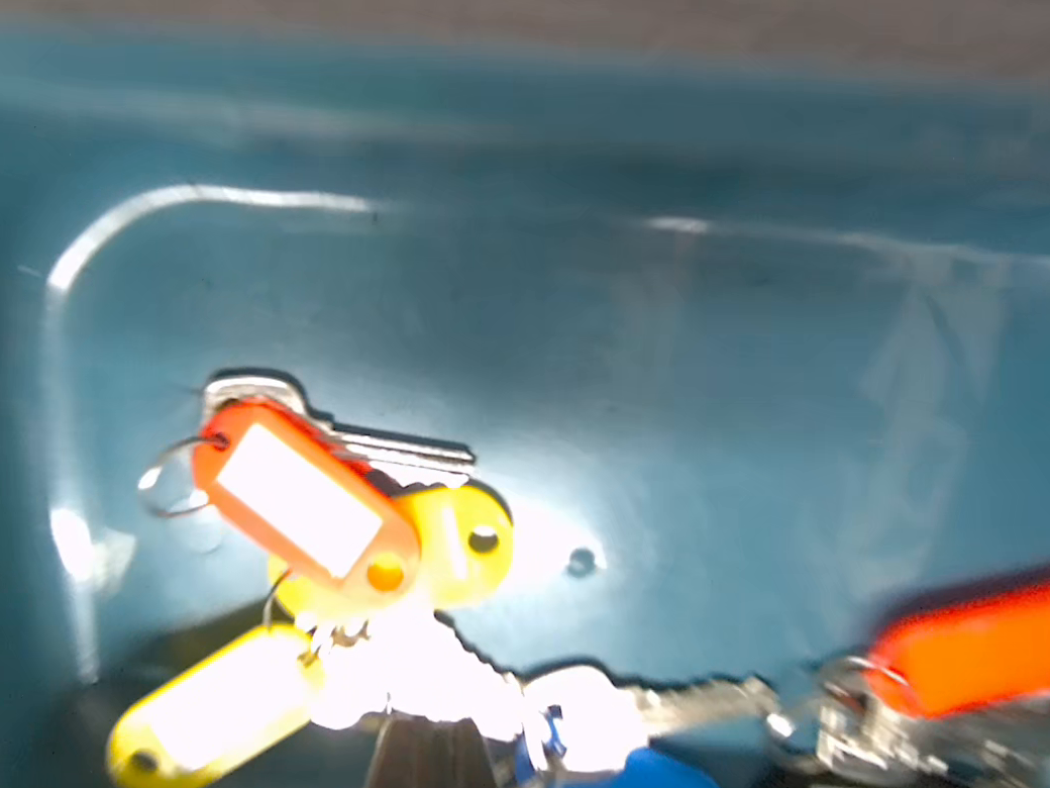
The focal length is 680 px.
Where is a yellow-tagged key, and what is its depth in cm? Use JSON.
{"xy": [234, 705], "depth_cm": 14.3}
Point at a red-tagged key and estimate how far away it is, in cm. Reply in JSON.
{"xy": [1022, 643], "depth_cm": 13.0}
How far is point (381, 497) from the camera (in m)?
0.132
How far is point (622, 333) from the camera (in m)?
0.124
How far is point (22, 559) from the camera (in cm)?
13.5
